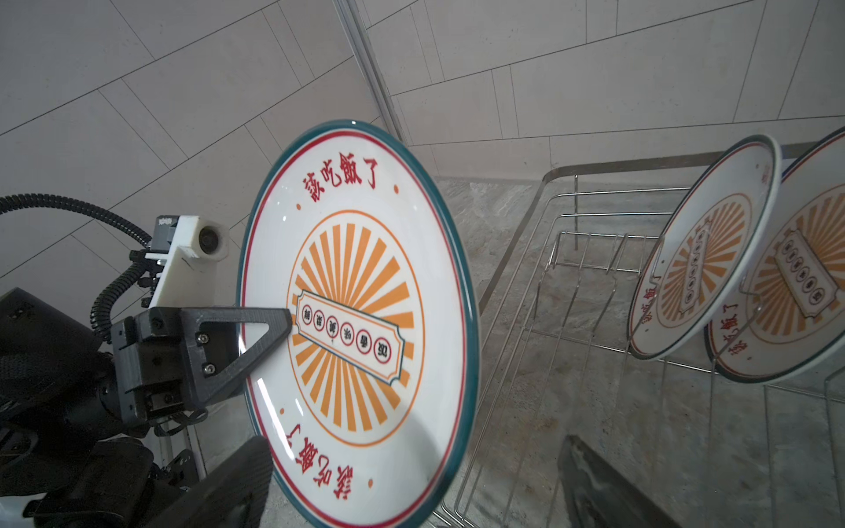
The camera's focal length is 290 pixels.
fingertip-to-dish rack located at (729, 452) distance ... 30.4 centimeters
